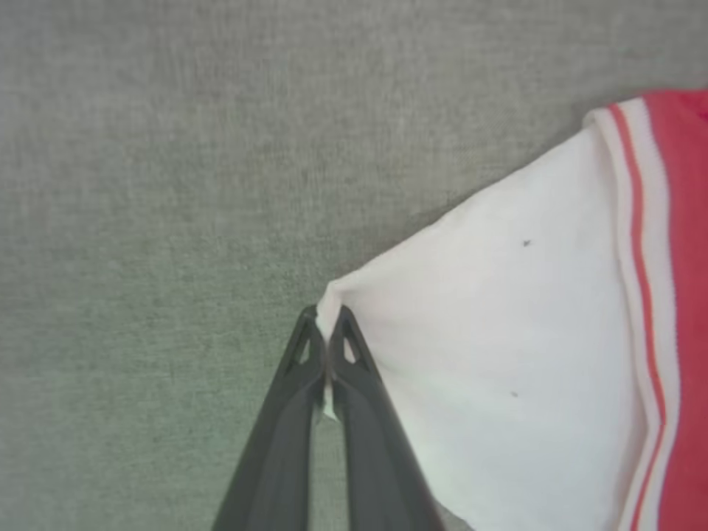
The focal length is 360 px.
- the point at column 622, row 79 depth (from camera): 112 millimeters
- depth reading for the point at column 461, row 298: 107 millimeters
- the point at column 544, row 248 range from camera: 109 millimeters
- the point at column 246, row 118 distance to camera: 104 millimeters
